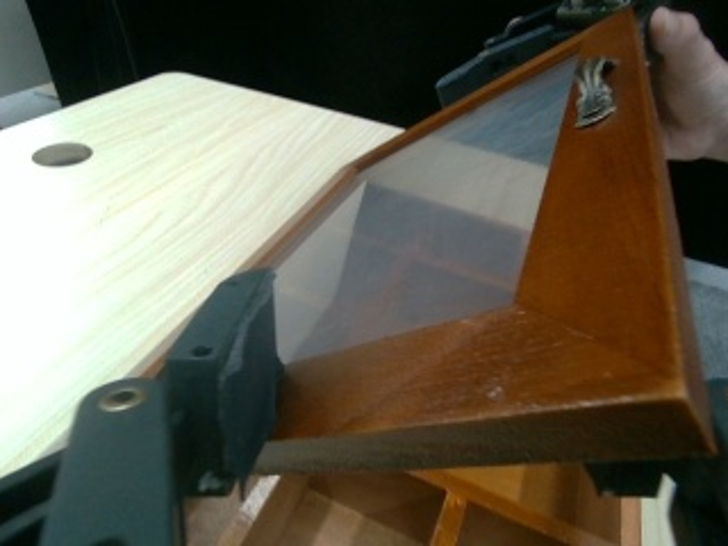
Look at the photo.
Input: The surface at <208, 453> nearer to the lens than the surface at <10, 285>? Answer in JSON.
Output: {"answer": true}
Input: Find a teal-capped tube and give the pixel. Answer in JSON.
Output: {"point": null}
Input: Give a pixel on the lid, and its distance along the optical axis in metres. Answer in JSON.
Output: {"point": [508, 376], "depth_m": 0.070}
